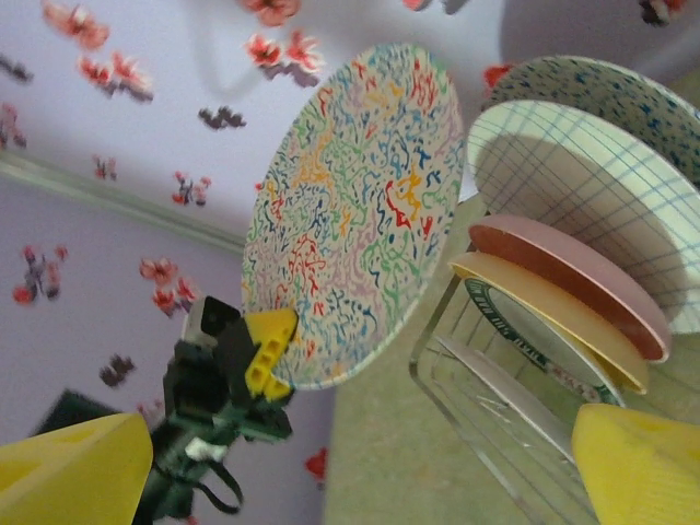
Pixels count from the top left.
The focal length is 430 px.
To center the speckled plate at (x=613, y=93) on the tool axis, the gripper moves 7.0 inches right and 2.2 inches up.
The lifted plate at (x=356, y=208) lies ahead of the gripper tips, along the gripper axis, by 8.4 inches.
The side of the gripper that the grid-patterned plate at (x=591, y=197) is on is the right.
For the fingertips to be even with the speckled plate at (x=613, y=93), the arm must advance 9.6 inches.
